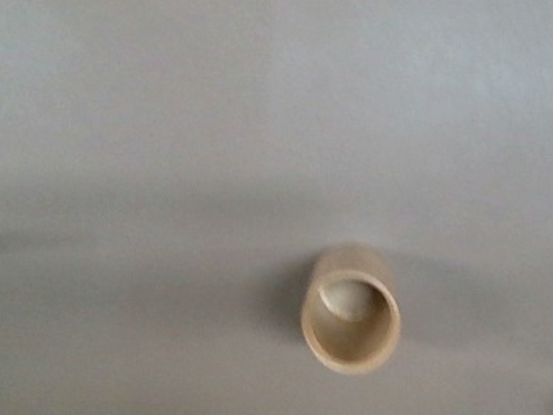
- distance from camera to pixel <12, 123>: 0.637 m
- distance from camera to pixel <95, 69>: 0.619 m
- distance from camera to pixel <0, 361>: 0.681 m
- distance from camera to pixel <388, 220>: 0.605 m
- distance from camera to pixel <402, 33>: 0.576 m
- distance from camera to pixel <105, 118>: 0.625 m
